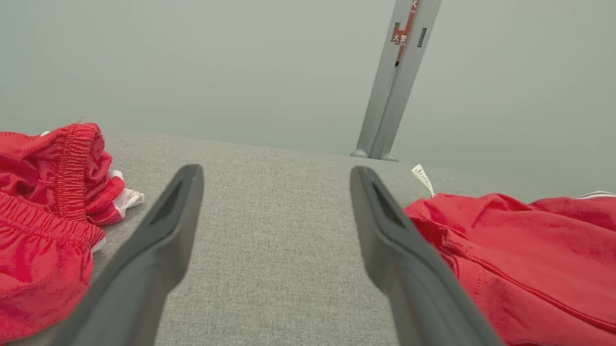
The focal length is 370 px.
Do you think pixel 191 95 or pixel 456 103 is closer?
pixel 191 95

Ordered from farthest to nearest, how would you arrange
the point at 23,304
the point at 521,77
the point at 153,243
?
the point at 521,77, the point at 23,304, the point at 153,243

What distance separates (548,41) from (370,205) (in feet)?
2.63

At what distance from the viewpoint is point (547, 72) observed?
74.9 centimetres

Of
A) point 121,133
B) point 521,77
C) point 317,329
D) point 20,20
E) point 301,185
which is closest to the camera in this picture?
point 317,329

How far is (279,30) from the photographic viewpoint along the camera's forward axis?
0.66 meters

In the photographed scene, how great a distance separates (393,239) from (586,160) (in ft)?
3.18

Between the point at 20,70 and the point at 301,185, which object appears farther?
the point at 20,70

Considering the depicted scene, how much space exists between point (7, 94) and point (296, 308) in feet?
2.49

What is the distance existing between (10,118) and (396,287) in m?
0.88

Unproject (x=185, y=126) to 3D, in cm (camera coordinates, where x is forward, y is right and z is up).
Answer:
(73.2, -24.9, 9.5)

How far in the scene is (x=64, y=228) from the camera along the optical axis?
21.5cm

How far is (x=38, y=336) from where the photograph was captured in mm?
191

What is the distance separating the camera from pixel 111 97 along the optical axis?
0.69 metres

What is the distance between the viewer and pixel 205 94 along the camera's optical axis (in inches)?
27.67

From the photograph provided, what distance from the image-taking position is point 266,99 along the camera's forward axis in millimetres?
720

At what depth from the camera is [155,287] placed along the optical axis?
7.1 centimetres

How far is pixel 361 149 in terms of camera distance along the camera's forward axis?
79.7 cm

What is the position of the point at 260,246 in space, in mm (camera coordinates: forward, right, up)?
(287, -37, -57)

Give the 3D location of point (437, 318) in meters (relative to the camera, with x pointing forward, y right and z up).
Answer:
(0.067, 0.022, -0.025)

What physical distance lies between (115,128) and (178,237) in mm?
743

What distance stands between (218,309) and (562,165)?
876 mm

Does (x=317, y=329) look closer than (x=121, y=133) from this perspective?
Yes
